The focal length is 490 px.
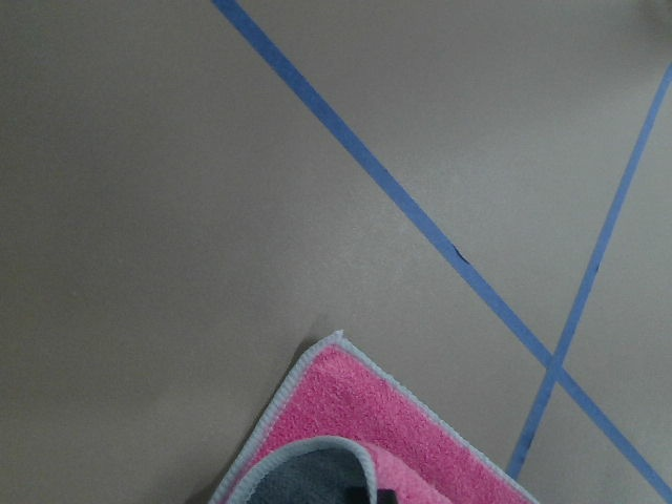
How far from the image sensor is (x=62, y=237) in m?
0.175

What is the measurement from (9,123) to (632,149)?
404mm

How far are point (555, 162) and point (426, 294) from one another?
0.149 meters

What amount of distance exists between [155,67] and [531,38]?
0.257m

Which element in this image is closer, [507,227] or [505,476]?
[505,476]

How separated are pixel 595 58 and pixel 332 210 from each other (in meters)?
0.273

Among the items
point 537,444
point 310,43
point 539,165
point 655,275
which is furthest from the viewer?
point 655,275

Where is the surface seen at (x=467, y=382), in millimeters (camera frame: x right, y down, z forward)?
(70, 68, 259)

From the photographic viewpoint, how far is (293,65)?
233 millimetres

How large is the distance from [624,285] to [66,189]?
13.79 inches

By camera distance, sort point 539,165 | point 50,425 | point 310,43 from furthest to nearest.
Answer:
point 539,165, point 310,43, point 50,425

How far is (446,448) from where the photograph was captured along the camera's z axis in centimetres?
24.0

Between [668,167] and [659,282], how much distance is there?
0.338ft

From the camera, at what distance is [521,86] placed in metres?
0.319

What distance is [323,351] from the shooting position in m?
0.216

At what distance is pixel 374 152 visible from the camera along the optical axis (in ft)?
0.821

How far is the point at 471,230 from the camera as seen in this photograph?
278mm

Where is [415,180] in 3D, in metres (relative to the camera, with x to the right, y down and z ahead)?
(0.043, -0.040, 0.261)

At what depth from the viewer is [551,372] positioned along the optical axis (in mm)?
294

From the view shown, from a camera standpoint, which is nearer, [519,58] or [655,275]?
[519,58]

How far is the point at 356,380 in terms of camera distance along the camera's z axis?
22.2 cm

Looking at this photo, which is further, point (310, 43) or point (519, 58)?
point (519, 58)

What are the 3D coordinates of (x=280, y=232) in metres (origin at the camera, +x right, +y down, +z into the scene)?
(-0.025, -0.010, 0.218)
